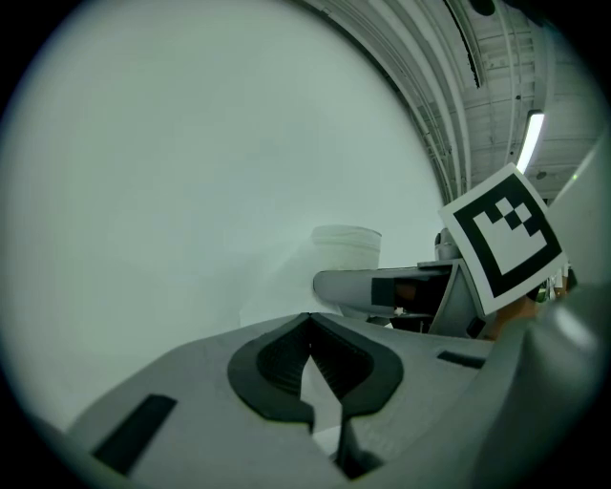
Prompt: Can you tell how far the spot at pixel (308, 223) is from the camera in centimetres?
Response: 21.7 centimeters.

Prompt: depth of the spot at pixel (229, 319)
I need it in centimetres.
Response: 14.7 centimeters.

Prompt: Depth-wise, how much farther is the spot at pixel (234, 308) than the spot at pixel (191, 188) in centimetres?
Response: 2.5 centimeters.

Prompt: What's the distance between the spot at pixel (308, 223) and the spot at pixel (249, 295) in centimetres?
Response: 13.1 centimeters.

